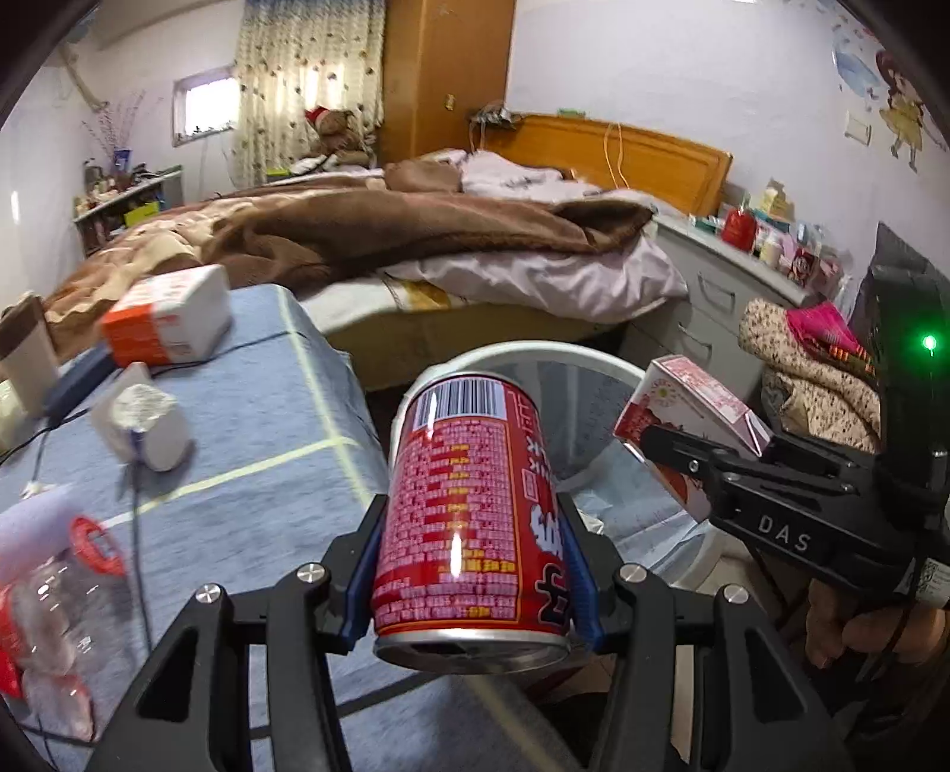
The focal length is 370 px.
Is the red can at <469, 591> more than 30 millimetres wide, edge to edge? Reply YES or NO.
YES
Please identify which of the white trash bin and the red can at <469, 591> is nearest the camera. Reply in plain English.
the red can
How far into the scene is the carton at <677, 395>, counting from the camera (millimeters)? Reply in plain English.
Depth: 147 millimetres.
